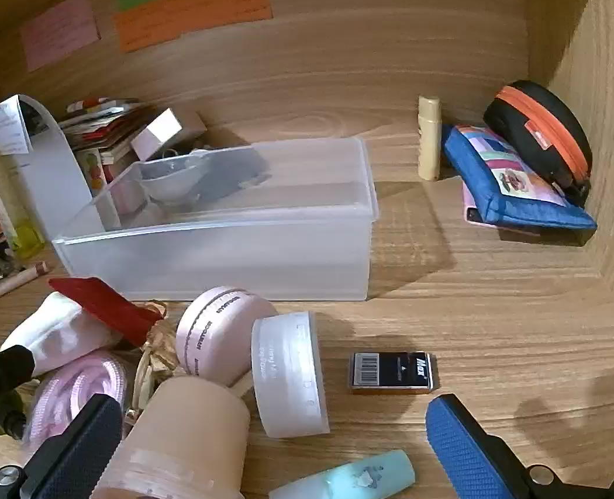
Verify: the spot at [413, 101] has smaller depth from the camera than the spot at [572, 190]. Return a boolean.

False

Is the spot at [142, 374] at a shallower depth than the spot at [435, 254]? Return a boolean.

True

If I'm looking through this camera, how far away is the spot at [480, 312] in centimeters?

23.8 cm.

